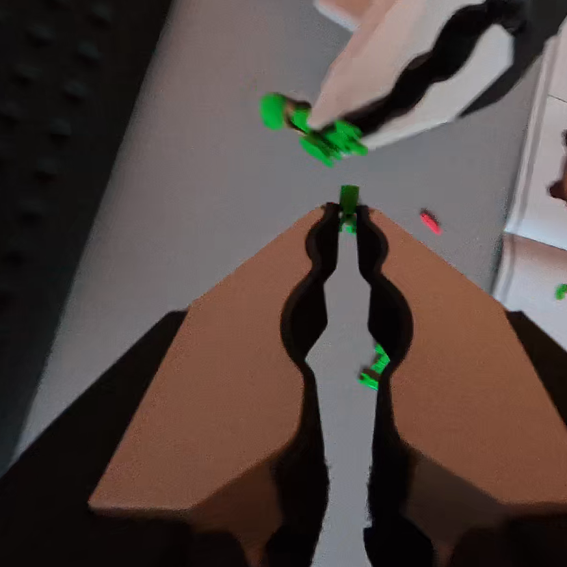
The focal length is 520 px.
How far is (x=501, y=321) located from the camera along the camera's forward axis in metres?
0.09

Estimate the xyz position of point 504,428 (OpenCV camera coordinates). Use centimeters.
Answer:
(3.2, 2.0, 7.1)

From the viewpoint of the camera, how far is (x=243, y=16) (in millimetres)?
306

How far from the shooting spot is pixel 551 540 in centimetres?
5.8

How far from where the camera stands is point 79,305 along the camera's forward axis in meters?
0.30

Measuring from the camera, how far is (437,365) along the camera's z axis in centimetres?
8.2

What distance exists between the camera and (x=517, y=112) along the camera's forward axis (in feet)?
1.07

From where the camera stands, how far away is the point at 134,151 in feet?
0.99

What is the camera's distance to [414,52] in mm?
169

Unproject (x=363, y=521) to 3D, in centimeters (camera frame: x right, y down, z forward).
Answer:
(5.3, 14.2, 32.1)

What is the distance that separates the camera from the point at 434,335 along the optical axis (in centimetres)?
8.7
